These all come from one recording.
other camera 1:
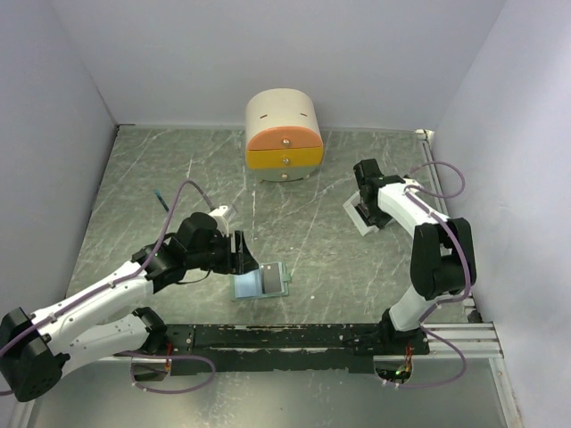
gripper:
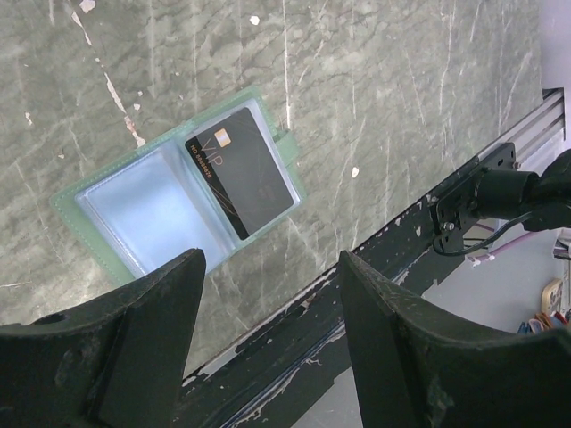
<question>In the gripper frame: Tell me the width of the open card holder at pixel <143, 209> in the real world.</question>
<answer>0.099 m</answer>
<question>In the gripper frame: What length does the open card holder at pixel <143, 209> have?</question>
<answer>Looks like 0.165 m.</answer>
